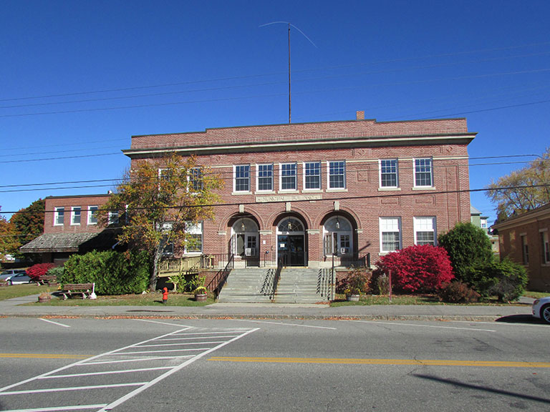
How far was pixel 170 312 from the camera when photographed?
16.6 m

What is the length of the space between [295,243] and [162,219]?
885 centimetres

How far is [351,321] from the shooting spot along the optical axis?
13.9 metres

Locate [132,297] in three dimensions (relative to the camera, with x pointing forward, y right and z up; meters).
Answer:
(22.16, -7.67, -4.94)

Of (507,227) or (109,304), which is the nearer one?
(109,304)

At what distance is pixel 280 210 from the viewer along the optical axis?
26.8 meters

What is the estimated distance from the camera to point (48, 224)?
1497 inches

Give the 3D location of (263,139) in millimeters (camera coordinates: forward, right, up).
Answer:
(27719, -794, 4450)

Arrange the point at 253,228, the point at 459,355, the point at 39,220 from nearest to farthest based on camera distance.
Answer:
the point at 459,355, the point at 253,228, the point at 39,220

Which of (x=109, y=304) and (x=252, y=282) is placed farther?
(x=252, y=282)

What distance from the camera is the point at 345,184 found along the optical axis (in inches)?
1045

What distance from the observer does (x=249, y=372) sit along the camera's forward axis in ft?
23.0

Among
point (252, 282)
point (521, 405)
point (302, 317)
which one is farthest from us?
point (252, 282)

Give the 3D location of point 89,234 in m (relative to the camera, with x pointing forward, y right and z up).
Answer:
(35.72, -16.09, -2.51)

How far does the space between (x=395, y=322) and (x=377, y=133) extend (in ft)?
52.1

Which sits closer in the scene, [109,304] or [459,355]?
[459,355]

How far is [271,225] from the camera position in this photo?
26844 mm

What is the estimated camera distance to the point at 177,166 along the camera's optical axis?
23625 millimetres

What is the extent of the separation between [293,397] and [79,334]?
831cm

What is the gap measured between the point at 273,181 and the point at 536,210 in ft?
52.7

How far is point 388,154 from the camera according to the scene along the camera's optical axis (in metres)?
26.4

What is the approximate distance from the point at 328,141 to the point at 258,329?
1681 cm

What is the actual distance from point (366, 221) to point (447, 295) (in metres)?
8.69
